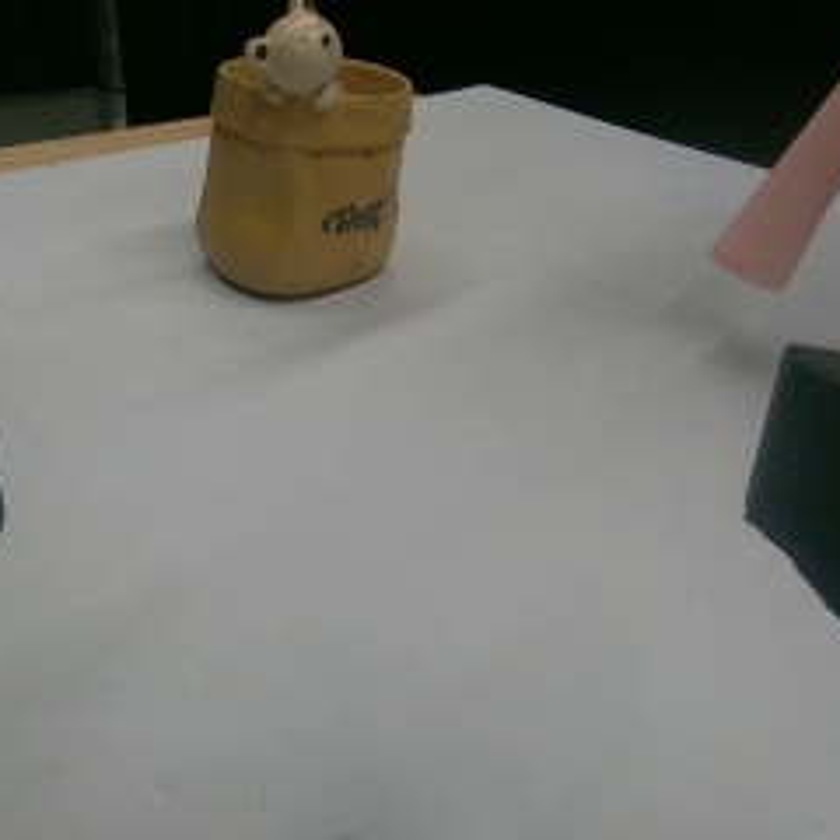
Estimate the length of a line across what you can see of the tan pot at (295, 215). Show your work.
Real span: about 7.1 cm
Edge pixels: (288, 294), (311, 103)
Span in the image = sqrt((311 - 288)^2 + (294 - 103)^2) = 192 px
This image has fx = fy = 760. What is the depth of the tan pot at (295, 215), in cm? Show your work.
Depth = focal length * real span / span in the image = 760 * 7.1 / 192 = 28.1 cm
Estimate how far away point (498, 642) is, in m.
0.18
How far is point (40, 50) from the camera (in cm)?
161.8
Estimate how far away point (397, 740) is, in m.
0.15
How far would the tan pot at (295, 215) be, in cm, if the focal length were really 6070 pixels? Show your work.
Depth = focal length * real span / span in the image = 6070 * 7.1 / 192 = 224.5 cm
